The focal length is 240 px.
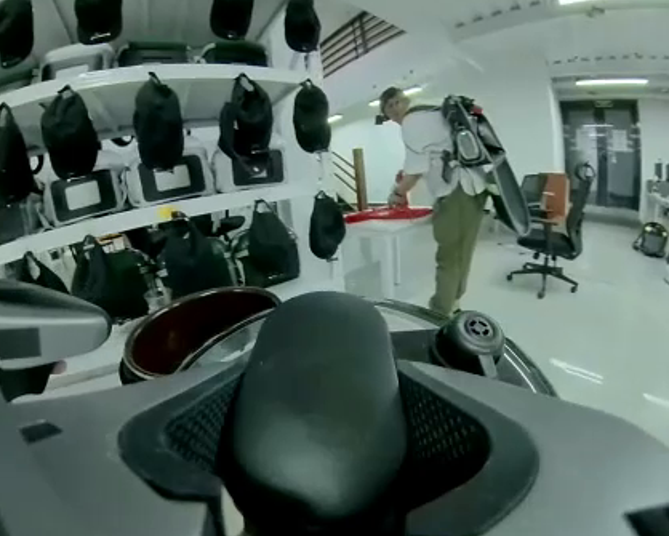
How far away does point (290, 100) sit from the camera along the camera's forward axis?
2.916ft

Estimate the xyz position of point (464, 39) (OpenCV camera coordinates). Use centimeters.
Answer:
(172.8, -284.5, 208.5)

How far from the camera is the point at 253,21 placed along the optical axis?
2.580 feet

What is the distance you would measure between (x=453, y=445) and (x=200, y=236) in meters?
0.727

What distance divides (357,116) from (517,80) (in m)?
3.079

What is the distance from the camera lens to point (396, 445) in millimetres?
78

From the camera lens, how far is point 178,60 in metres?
0.595

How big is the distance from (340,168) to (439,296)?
3752 millimetres

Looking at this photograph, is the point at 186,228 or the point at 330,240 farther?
the point at 330,240

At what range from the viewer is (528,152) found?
2.911 metres

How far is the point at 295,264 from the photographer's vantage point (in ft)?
3.530

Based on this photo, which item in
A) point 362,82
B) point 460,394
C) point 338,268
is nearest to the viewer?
point 460,394

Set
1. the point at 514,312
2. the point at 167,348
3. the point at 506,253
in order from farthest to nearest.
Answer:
the point at 506,253
the point at 514,312
the point at 167,348

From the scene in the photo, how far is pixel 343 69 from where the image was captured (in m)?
3.518

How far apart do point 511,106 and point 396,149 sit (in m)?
2.162

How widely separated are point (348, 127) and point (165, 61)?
15.924ft

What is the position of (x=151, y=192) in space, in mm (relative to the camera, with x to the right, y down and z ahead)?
(-644, -253, 689)

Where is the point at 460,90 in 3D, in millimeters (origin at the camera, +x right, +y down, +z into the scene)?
(2167, -2916, 3186)

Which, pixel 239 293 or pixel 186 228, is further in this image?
pixel 186 228

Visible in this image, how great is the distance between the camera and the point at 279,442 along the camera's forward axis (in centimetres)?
7.5

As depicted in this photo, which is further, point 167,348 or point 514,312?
point 514,312

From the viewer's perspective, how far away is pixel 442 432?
0.239ft

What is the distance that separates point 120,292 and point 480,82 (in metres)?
4.877
